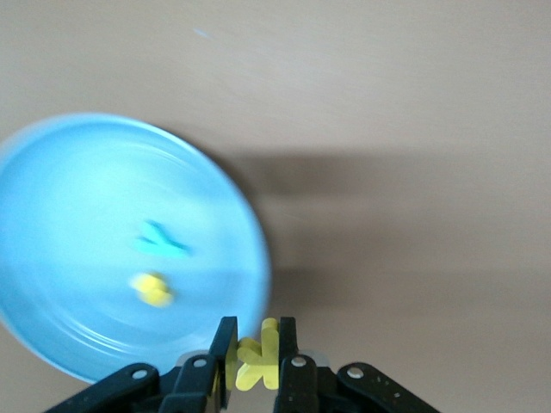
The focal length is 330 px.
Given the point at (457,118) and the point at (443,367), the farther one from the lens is the point at (443,367).
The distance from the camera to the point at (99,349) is 25.2 cm.
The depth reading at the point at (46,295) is 24.6 cm.
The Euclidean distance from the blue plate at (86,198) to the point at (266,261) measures 13.2 cm.
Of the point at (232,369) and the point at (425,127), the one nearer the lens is the point at (232,369).
